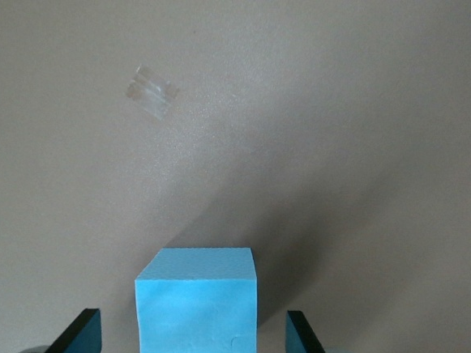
- my fingertips and the blue block at 196,293: how far apart, in centimetres?
- 2.4 centimetres
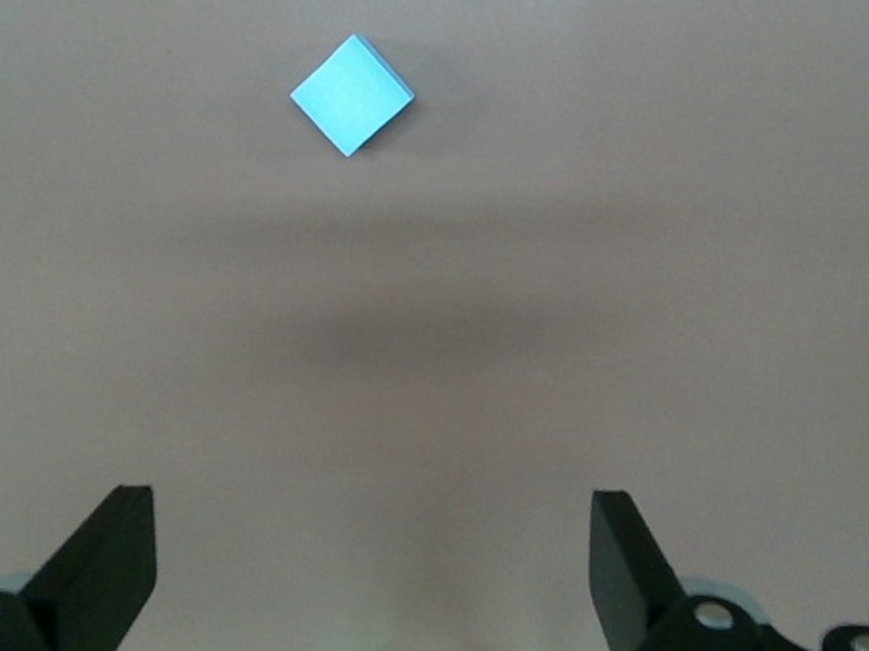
- my fingertips and the small sky-blue matte foam cube: how far apart, in centimetres?
- 38.2 centimetres
